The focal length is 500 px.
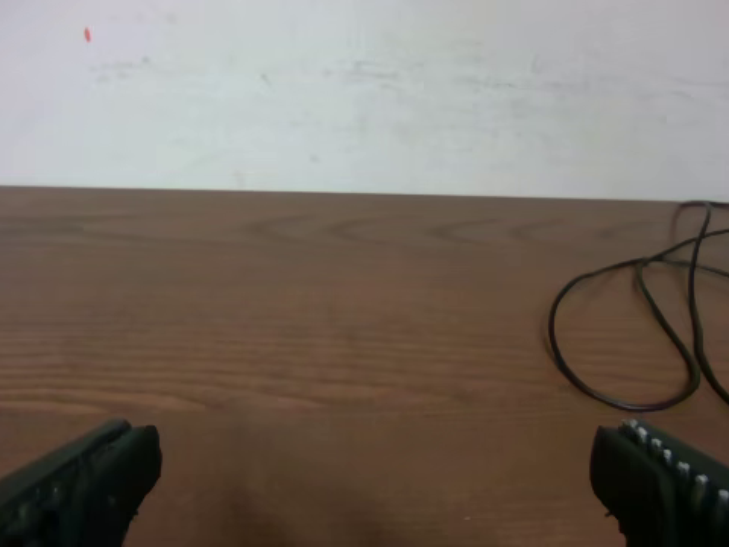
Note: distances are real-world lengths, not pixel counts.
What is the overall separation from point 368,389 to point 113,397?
0.164 metres

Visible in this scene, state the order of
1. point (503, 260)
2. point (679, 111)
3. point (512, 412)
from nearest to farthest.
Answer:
point (512, 412) → point (503, 260) → point (679, 111)

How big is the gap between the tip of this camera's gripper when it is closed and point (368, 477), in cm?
20.0

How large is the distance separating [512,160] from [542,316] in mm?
267

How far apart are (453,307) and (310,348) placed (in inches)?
5.13

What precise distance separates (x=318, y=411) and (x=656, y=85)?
56.2 cm

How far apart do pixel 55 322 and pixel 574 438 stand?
0.380 m

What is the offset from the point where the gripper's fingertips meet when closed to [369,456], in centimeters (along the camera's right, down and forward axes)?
(0.1, 7.4, 19.4)

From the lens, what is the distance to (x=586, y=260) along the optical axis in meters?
0.504

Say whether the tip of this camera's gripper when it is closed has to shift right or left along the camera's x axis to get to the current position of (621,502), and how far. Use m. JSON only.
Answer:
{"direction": "right", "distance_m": 0.043}

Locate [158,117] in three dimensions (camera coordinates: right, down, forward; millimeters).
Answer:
(-225, -171, 545)

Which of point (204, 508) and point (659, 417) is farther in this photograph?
point (659, 417)

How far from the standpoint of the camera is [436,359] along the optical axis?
365 millimetres

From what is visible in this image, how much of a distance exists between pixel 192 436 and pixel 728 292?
492 millimetres

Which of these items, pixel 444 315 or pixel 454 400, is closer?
pixel 454 400

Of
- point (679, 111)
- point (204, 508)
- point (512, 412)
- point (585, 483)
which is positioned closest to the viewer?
point (204, 508)

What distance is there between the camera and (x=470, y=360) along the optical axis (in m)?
0.365

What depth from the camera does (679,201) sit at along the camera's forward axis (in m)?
0.665

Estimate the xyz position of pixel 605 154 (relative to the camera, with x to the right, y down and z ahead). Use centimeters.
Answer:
(30.9, -15.3, 62.2)

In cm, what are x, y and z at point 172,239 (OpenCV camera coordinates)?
(-19.0, -3.4, 49.5)

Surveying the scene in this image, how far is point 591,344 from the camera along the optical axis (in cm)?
38.8

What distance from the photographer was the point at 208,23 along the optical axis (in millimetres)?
502

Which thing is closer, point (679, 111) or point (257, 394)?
point (257, 394)

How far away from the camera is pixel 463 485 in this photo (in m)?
0.276

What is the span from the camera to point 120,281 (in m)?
0.427

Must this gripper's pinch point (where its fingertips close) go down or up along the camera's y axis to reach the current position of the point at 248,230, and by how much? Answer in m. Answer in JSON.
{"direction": "up", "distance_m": 0.079}

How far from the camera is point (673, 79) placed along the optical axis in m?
0.581
